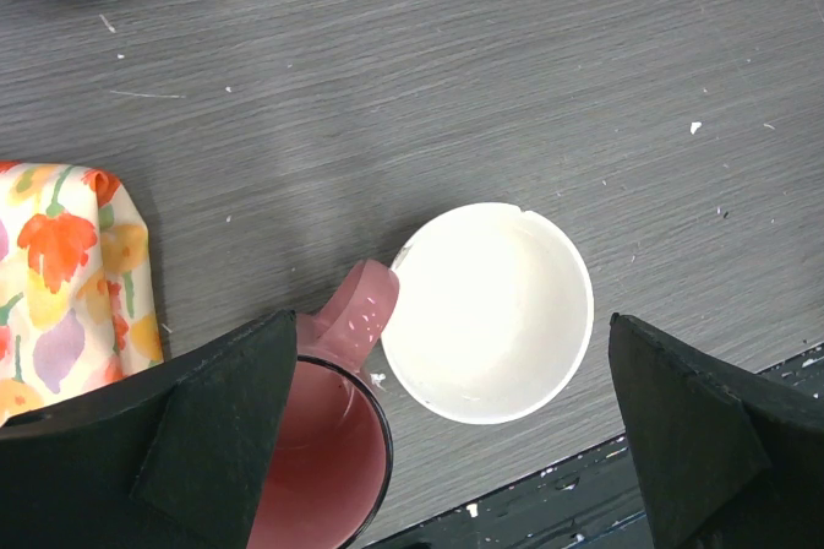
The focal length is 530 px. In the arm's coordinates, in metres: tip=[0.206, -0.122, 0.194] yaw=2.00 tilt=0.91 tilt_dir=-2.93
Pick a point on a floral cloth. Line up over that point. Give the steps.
Floral cloth: pixel (47, 297)
Going straight down, the gripper lands at: (407, 302)
Offset right in the picture ≈ -0.153 m
Offset up in the picture ≈ 0.002 m
Picture right, in the arm's axes = (cos(yaw), sin(yaw)) = (cos(2.00), sin(2.00)) = (-0.416, 0.909)
Picture up, in the arm's axes = (-sin(yaw), cos(yaw)) = (-0.909, -0.416)
Move = offset right × picture right + offset up × picture up = -0.153 × (-0.416, 0.909) + 0.002 × (-0.909, -0.416) = (0.062, -0.140) m
Goal = tip + move = (0.206, -0.122) + (0.062, -0.140) = (0.268, -0.262) m
Length of the move = √(0.062² + (-0.140)²) = 0.153 m
Already lined up (within 0.02 m)? 0.153 ≥ 0.02, so no
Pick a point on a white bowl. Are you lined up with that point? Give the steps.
White bowl: pixel (487, 331)
Going straight down, the gripper lands at: (407, 302)
Offset right in the picture ≈ 0.064 m
Offset up in the picture ≈ -0.026 m
Picture right, in the arm's axes = (cos(yaw), sin(yaw)) = (cos(2.00), sin(2.00)) = (-0.416, 0.909)
Picture up, in the arm's axes = (-sin(yaw), cos(yaw)) = (-0.909, -0.416)
Move = offset right × picture right + offset up × picture up = 0.064 × (-0.416, 0.909) + (-0.026) × (-0.909, -0.416) = (-0.003, 0.069) m
Goal = tip + move = (0.206, -0.122) + (-0.003, 0.069) = (0.203, -0.053) m
Length of the move = √((-0.003)² + 0.069²) = 0.069 m
Lined up (within 0.02 m)? 0.069 ≥ 0.02, so no
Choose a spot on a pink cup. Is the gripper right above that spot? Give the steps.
Pink cup: pixel (325, 488)
Going straight down, the gripper lands at: (407, 302)
Offset right in the picture ≈ -0.033 m
Offset up in the picture ≈ -0.087 m
Picture right, in the arm's axes = (cos(yaw), sin(yaw)) = (cos(2.00), sin(2.00)) = (-0.416, 0.909)
Picture up, in the arm's axes = (-sin(yaw), cos(yaw)) = (-0.909, -0.416)
Move = offset right × picture right + offset up × picture up = -0.033 × (-0.416, 0.909) + (-0.087) × (-0.909, -0.416) = (0.093, 0.006) m
Goal = tip + move = (0.206, -0.122) + (0.093, 0.006) = (0.299, -0.116) m
Length of the move = √(0.093² + 0.006²) = 0.093 m
Lined up (within 0.02 m)? 0.093 ≥ 0.02, so no
